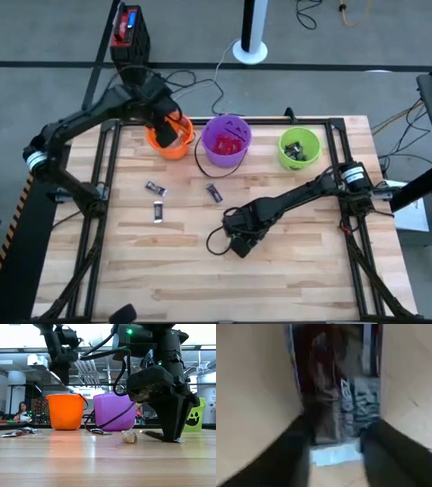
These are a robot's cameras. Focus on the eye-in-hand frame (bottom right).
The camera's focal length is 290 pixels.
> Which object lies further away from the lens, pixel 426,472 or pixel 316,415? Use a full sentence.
Depth comparison of pixel 426,472 and pixel 316,415: the farther is pixel 316,415.
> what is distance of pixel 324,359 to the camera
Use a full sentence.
Pixel 324,359 is at a depth of 8.1 centimeters.
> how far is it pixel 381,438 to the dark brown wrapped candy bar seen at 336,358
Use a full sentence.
distance from pixel 381,438 to the dark brown wrapped candy bar seen at 336,358 is roughly 2.7 centimeters
